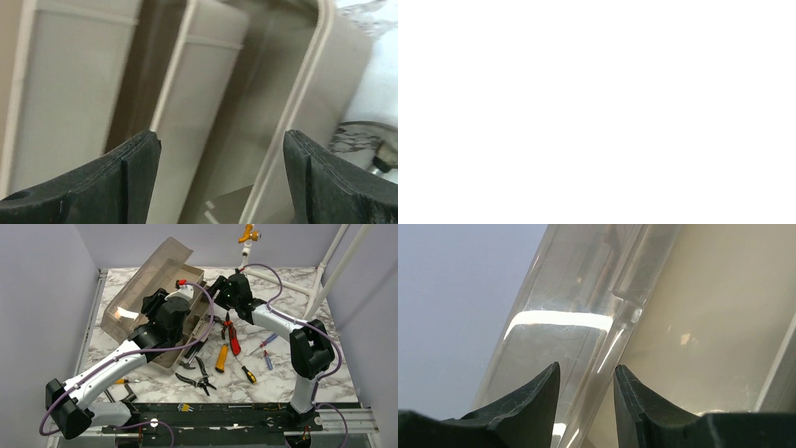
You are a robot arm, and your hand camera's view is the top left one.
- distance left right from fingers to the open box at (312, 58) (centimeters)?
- 4.8 cm to the right
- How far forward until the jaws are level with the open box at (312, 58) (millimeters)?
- 36 mm
